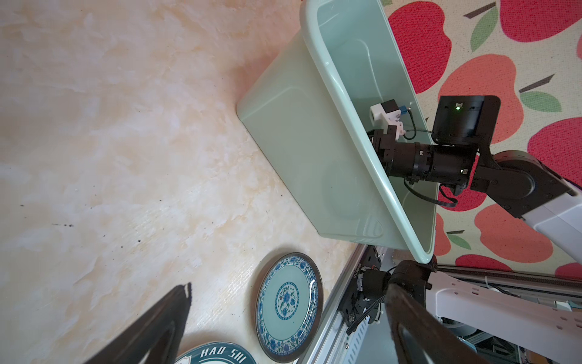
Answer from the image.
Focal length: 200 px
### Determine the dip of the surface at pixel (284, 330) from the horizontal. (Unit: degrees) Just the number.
2

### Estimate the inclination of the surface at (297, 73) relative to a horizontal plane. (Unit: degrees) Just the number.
84

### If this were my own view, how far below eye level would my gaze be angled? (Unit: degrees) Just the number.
47

